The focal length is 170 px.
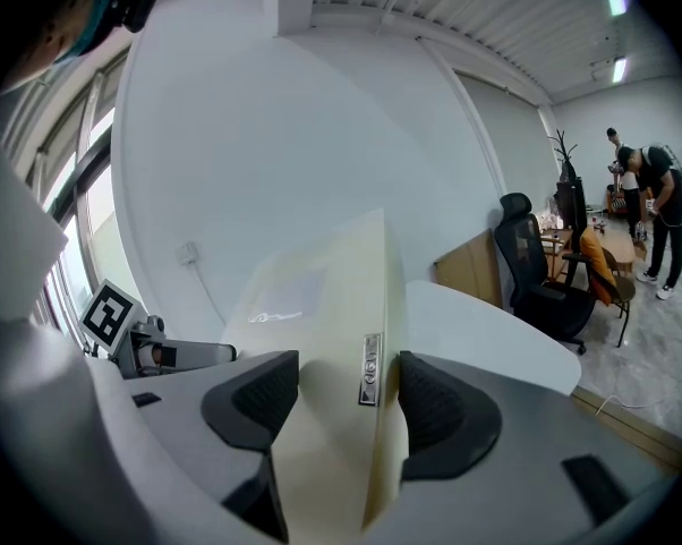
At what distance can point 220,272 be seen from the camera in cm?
64.3

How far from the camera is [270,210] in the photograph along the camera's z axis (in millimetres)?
649

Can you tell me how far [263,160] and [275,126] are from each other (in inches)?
6.94

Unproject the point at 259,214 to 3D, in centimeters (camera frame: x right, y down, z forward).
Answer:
(-33.2, -23.3, 64.4)

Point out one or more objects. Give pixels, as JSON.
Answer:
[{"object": "small metal clip", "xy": [369, 369]}]

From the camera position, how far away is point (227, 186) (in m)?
0.60

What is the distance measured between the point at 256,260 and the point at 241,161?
0.43 metres

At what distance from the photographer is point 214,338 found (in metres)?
0.67

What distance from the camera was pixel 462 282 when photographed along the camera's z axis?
867 mm

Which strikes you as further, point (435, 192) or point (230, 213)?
point (435, 192)

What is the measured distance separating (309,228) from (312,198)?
0.410 feet

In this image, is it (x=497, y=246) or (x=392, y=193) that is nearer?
(x=392, y=193)

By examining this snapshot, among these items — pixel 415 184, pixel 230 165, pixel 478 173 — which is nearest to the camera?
pixel 230 165

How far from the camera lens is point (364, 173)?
2.301 ft

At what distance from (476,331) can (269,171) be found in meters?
0.86

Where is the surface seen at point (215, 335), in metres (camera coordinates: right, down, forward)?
(-0.575, 0.292, 0.669)

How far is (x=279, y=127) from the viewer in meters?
0.59

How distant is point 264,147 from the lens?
0.60 m
